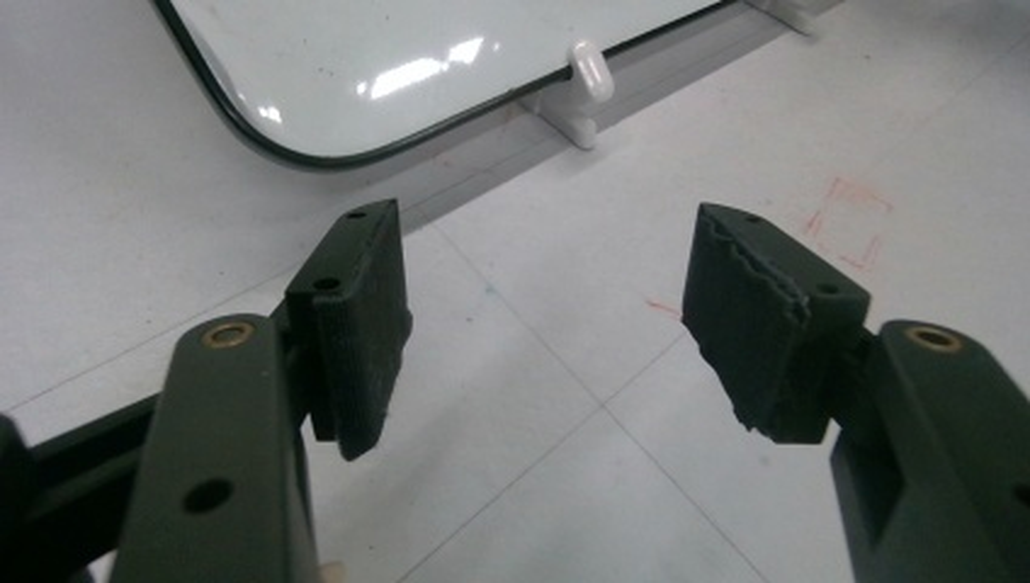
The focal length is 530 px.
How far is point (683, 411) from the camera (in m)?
0.155
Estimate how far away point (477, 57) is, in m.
0.170
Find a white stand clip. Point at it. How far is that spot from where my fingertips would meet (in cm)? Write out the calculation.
Where the fingertips would meet: pixel (538, 269), depth ≈ 10.8 cm
White stand clip: pixel (562, 100), depth ≈ 20.1 cm
Forward = object depth − fingertip depth = 20.1 − 10.8 = 9.3 cm
Right of the fingertips ≈ 1.3 cm
Down from the fingertips ≈ -6.8 cm
Straight-line distance = √(forward² + right² + down²) = √(9.3² + 1.3² + (-6.8)²) = 11.6 cm
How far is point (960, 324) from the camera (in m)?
0.188
